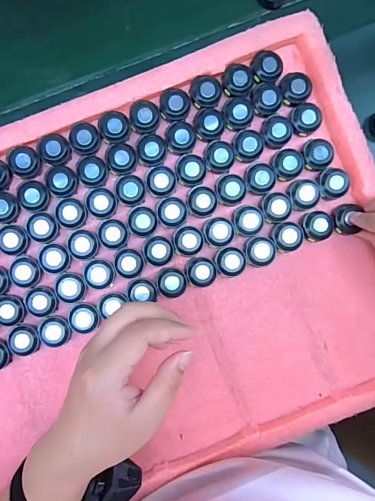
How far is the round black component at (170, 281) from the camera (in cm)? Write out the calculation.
Edges: (156, 283), (187, 283)
Physical span ≈ 3.0 cm
Apparent span = 187 − 156 = 31 px
Focal length ≈ 340 px
Distance from the camera = focal length × physical span ÷ apparent span = 340 × 3.0 ÷ 31 = 32.9 cm
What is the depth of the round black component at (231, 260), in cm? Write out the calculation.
Edges: (216, 262), (246, 262)
Physical span ≈ 2.9 cm
Apparent span = 246 − 216 = 30 px
Distance from the camera = focal length × physical span ÷ apparent span = 340 × 2.9 ÷ 30 = 32.9 cm
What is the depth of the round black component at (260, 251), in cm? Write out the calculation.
Edges: (245, 251), (276, 251)
Physical span ≈ 3.0 cm
Apparent span = 276 − 245 = 31 px
Distance from the camera = focal length × physical span ÷ apparent span = 340 × 3.0 ÷ 31 = 32.9 cm
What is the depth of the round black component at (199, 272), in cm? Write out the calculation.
Edges: (186, 272), (217, 272)
Physical span ≈ 3.0 cm
Apparent span = 217 − 186 = 31 px
Distance from the camera = focal length × physical span ÷ apparent span = 340 × 3.0 ÷ 31 = 32.9 cm
